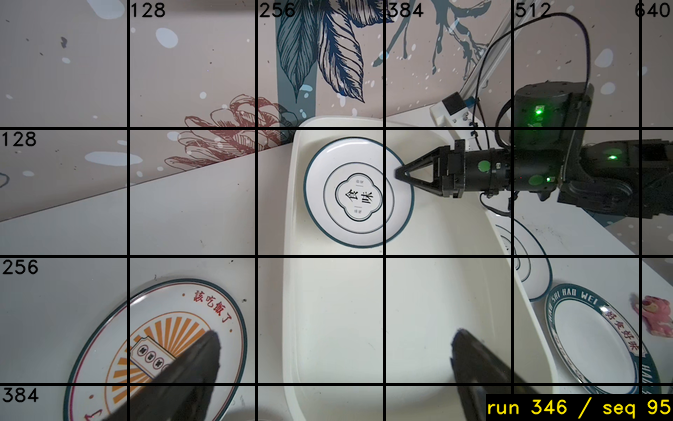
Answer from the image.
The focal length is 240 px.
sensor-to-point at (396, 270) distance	40.2 cm
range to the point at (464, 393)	8.6 cm
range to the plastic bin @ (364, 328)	34.3 cm
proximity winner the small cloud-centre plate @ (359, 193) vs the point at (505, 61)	the small cloud-centre plate @ (359, 193)
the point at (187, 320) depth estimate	31.1 cm
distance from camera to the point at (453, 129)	35.4 cm
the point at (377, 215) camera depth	40.3 cm
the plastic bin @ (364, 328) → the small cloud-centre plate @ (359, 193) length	20.2 cm
